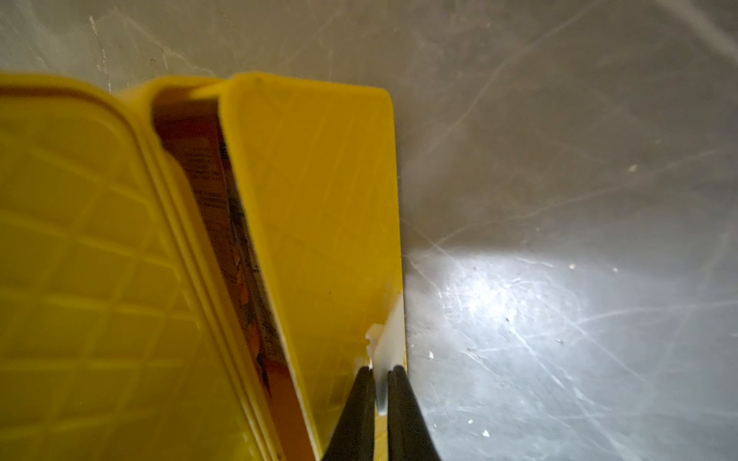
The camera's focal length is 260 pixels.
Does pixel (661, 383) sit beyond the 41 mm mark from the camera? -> Yes
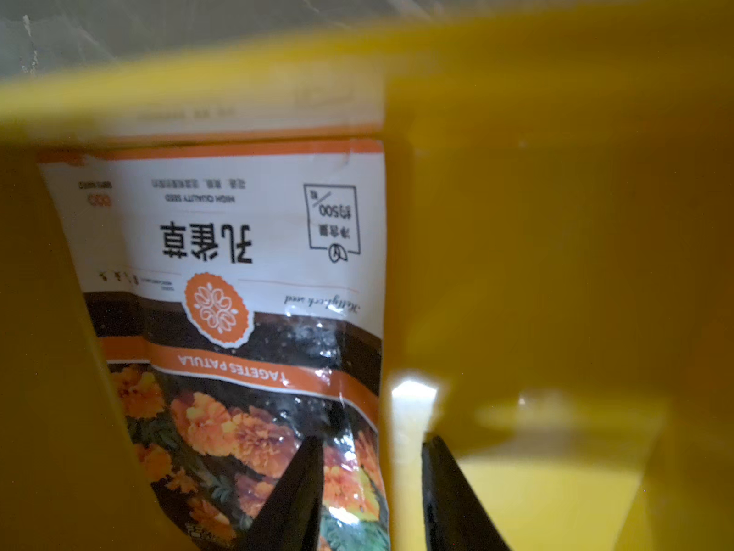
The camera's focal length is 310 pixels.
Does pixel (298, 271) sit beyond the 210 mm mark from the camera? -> No
